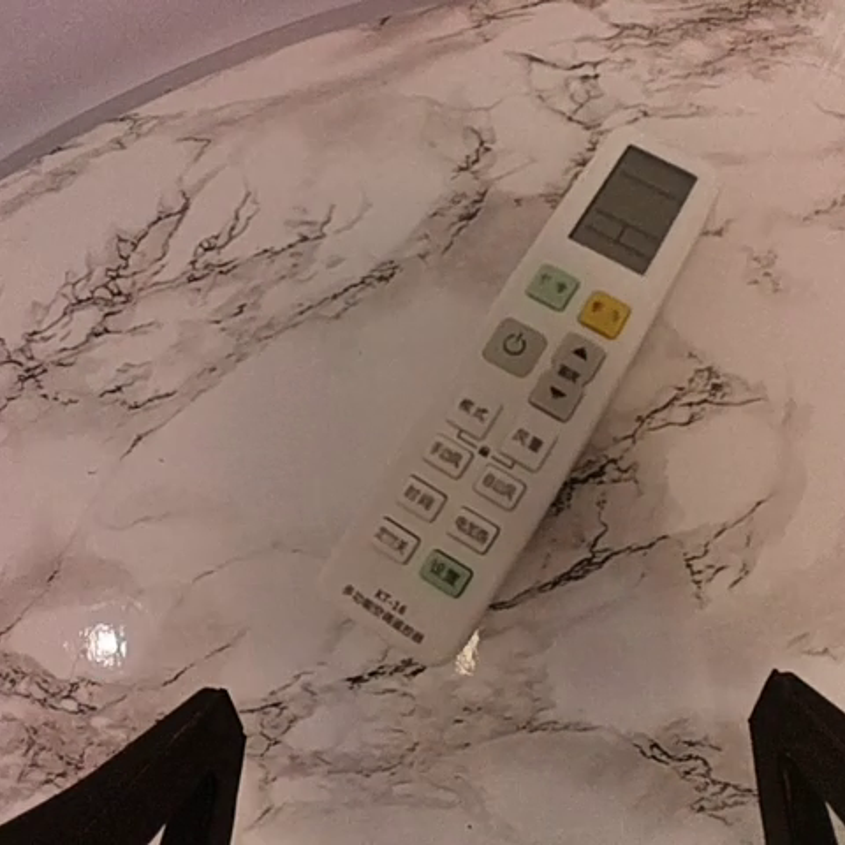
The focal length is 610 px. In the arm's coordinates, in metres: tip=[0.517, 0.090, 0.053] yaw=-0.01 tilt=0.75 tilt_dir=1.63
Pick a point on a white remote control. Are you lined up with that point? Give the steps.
White remote control: at (419, 567)
Going straight down, the gripper lands at: (507, 682)
Offset right in the picture ≈ -0.018 m
Offset up in the picture ≈ 0.028 m
Picture right, in the arm's axes = (cos(yaw), sin(yaw)) = (cos(-0.01), sin(-0.01)) = (1.000, -0.010)
Picture up, in the arm's axes = (-sin(yaw), cos(yaw)) = (0.010, 1.000)
Move = offset right * picture right + offset up * picture up = -0.018 * (1.000, -0.010) + 0.028 * (0.010, 1.000) = (-0.018, 0.028) m
New position = tip + move = (0.517, 0.090) + (-0.018, 0.028) = (0.499, 0.118) m
Distance to move = sqrt((-0.018)^2 + 0.028^2) = 0.033 m
Lined up (within 0.02 m)? 0.033 >= 0.02, so no
